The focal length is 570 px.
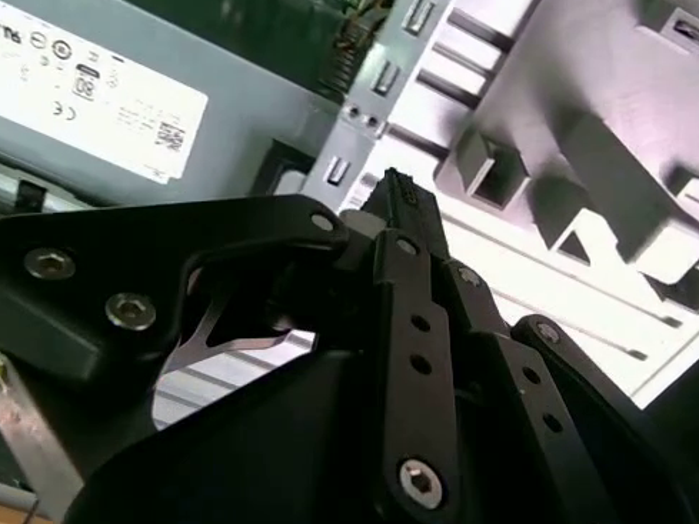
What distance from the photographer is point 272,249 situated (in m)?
0.106

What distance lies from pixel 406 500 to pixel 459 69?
1.060 ft

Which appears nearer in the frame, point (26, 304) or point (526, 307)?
point (26, 304)

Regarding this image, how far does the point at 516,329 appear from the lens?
0.123 metres

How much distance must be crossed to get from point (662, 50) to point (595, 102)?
0.151ft

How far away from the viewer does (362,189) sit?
39.2 centimetres

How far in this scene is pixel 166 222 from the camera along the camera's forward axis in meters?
0.096

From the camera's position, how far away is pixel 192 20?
0.202 meters

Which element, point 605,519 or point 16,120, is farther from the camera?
point 16,120

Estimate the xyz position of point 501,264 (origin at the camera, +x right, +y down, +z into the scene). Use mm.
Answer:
(114, 2, 423)

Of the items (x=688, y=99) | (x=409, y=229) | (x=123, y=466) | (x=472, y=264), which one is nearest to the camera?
(x=123, y=466)

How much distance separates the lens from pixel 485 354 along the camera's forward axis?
0.334ft

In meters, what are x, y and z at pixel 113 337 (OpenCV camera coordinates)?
(-0.030, 0.010, 0.073)

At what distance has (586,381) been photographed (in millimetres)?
110

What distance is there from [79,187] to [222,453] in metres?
0.192

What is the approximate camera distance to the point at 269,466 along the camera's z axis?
0.069 metres

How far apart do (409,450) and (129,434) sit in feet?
0.120

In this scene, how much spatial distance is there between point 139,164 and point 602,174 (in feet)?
0.784

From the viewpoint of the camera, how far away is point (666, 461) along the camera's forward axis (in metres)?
0.094

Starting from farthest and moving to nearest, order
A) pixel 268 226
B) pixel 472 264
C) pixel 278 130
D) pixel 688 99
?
pixel 472 264 > pixel 688 99 > pixel 278 130 > pixel 268 226

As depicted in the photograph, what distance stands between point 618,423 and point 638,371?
42.7 centimetres

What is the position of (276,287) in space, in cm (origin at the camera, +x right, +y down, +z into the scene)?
(-1.4, 0.5, 11.3)

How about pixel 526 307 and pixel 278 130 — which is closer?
pixel 278 130
